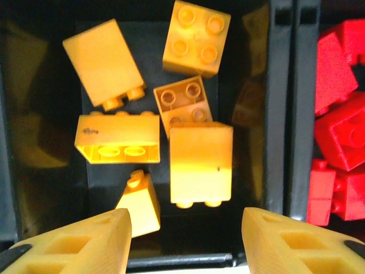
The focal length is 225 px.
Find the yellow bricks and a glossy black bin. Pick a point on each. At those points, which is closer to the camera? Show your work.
Yellow bricks: at (201, 172), depth ≈ 11.7 cm
Glossy black bin: at (279, 114), depth ≈ 9.2 cm
Comparison: 9.2 < 11.7
Closer to the camera: glossy black bin
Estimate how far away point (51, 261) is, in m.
0.06
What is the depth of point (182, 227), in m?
0.16
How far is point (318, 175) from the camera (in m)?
0.15
